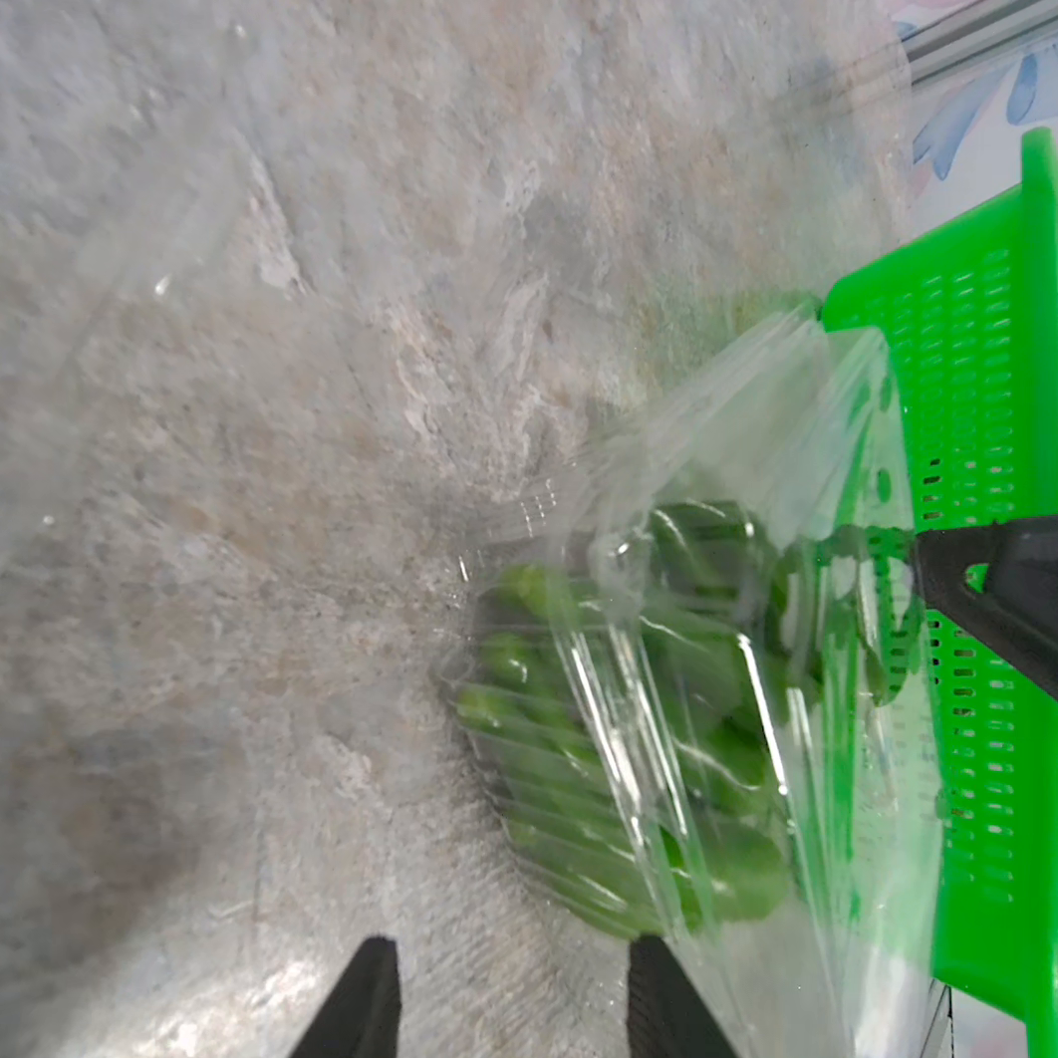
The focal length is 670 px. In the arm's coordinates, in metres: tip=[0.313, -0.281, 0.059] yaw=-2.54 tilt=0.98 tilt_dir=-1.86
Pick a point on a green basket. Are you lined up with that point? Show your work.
Green basket: at (964, 298)
Where the gripper would land if lowered straight down: (332, 883)
Gap right in the picture ≈ 0.256 m
Gap up in the picture ≈ 0.176 m
Picture right, in the arm's axes = (cos(yaw), sin(yaw)) = (cos(-2.54), sin(-2.54)) = (-0.824, -0.566)
Picture up, in the arm's axes = (-sin(yaw), cos(yaw)) = (0.566, -0.824)
Move = gap right × picture right + gap up × picture up = 0.256 × (-0.824, -0.566) + 0.176 × (0.566, -0.824) = (-0.111, -0.290) m
New position = tip + move = (0.313, -0.281) + (-0.111, -0.290) = (0.202, -0.571) m
Length of the move = √((-0.111)² + (-0.290)²) = 0.311 m
Lined up (within 0.02 m)? 0.311 ≥ 0.02, so no
